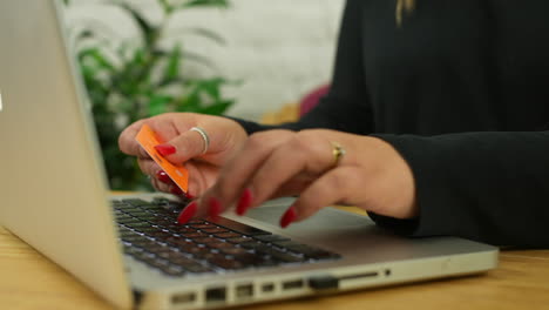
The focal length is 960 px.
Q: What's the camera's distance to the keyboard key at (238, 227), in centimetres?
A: 71.5
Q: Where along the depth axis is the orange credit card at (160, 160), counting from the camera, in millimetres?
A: 794
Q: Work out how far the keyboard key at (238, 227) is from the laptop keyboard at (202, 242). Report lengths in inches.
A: 2.8
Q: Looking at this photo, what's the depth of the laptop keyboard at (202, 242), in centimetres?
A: 64.7
